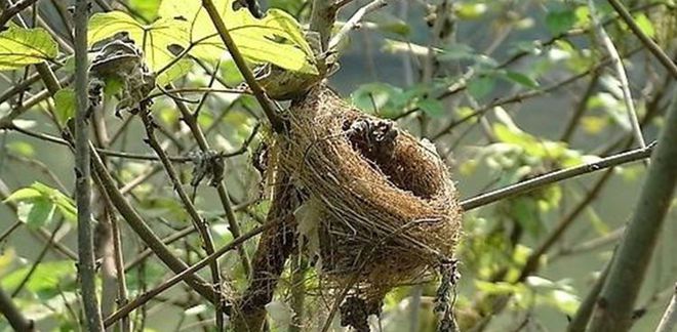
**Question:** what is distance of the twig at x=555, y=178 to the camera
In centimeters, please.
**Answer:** 77.8cm

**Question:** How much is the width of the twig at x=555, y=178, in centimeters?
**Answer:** 0.4cm

